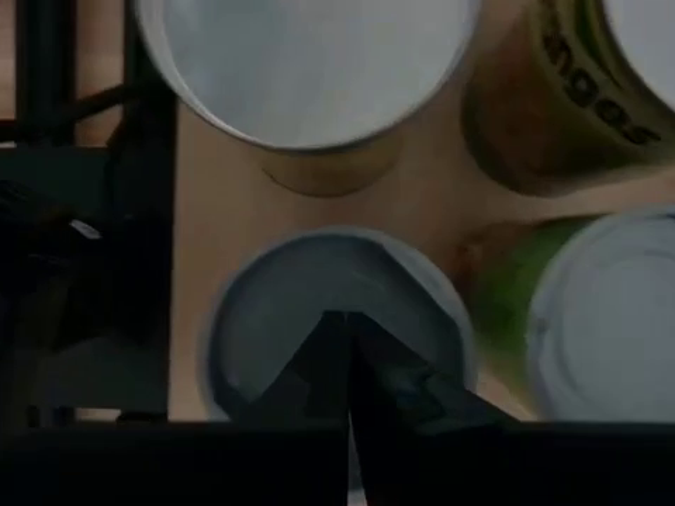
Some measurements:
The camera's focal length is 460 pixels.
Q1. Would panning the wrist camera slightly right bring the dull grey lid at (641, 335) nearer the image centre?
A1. Yes

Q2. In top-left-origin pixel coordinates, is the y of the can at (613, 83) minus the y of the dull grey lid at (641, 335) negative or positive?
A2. Negative

